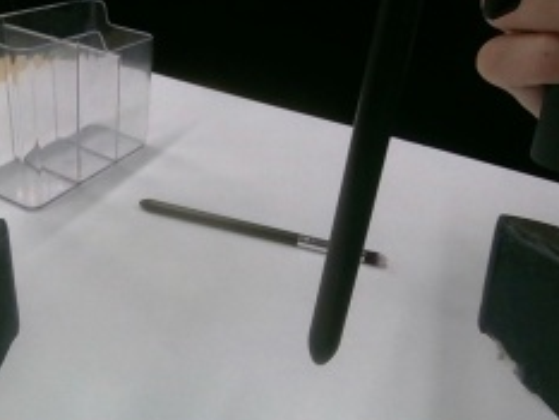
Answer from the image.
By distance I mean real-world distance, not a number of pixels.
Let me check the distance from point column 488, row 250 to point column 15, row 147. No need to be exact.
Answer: 304 mm
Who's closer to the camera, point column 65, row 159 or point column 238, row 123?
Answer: point column 65, row 159
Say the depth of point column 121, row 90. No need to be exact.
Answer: 339 mm
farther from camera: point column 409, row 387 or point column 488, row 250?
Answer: point column 488, row 250
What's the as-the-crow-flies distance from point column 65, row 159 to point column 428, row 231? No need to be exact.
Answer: 242 mm
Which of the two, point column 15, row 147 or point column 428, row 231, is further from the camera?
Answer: point column 428, row 231
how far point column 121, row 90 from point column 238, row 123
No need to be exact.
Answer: 145 mm
